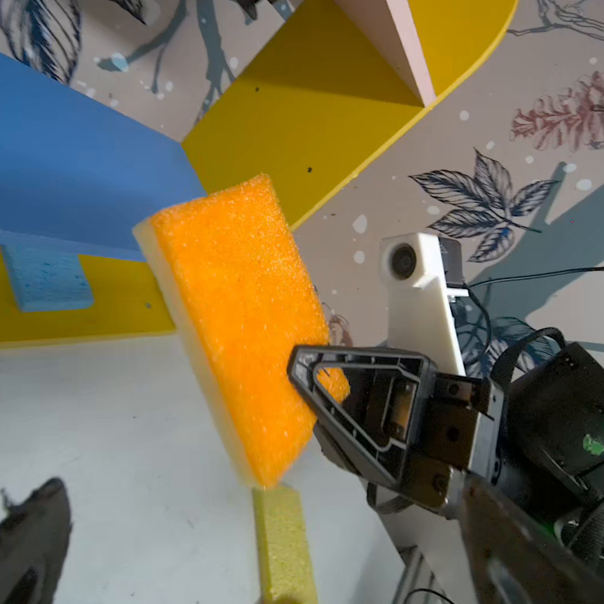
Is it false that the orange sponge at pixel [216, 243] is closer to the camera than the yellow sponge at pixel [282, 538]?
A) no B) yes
A)
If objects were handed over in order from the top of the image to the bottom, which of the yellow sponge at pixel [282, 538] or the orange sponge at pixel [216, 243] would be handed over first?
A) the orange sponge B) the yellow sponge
A)
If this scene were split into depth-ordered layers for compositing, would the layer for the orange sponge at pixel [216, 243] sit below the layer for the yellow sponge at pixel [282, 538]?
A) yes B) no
B)
